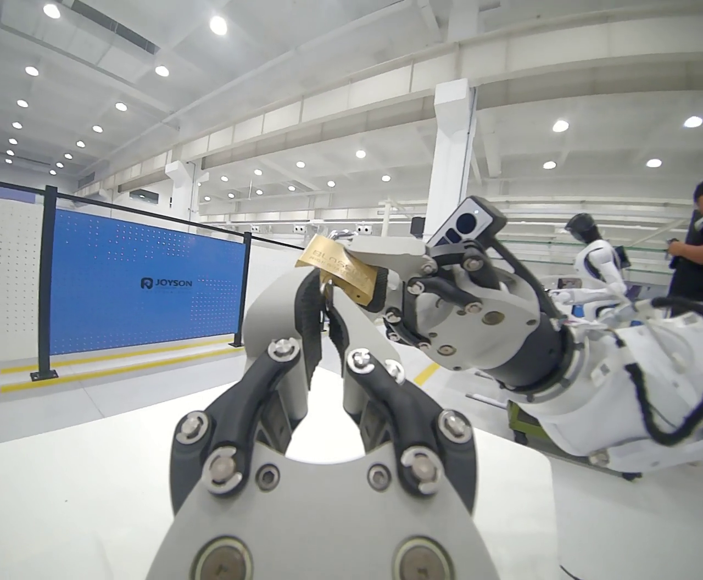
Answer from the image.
[request] what depth is the spot at pixel [594, 383] at
Use meters. Round it.
[reply] Roughly 0.16 metres
[request] Can you see whether the spot at pixel [612, 337] or the spot at pixel [477, 403] is farther from the camera?
[reply] The spot at pixel [477, 403]
[request] What is the depth value of the spot at pixel [56, 400]? Use meters. Round it.
[reply] Roughly 1.28 metres
[request] Estimate how far from the lens the spot at pixel [467, 265] is. Use meters. Round it.
[reply] Roughly 0.14 metres
[request] What distance separates the spot at pixel [79, 317] from the spot at pixel [612, 337]? Use meters. Round it.
[reply] Roughly 2.33 metres
[request] Compute the depth of the spot at pixel [79, 317] in camera coordinates. Use meters. Round it.
[reply] Roughly 1.61 metres
[request] Tell me how far it is between the spot at pixel [477, 403] and the spot at pixel [254, 539]. Use meters. Round it.
[reply] Roughly 2.44 metres
[request] Say the depth of the spot at pixel [254, 539]. Use meters. Round it.
[reply] Roughly 0.05 metres
